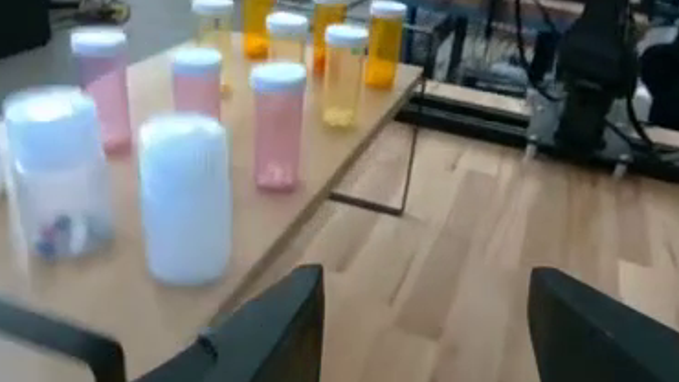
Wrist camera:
Q1. Which horizontal direction in the frame leads the yellow bottle at (x=389, y=11) to the white bottle at (x=186, y=199)?
A1. Left.

Q2. Find the ribbed white cap at (x=345, y=33) in the image. Is the white bottle at (x=186, y=199) to the right or left of it?
A2. Left.

Q3. In the image, is the ribbed white cap at (x=345, y=33) down or up with respect to the white bottle at (x=186, y=199)?
A3. Up.

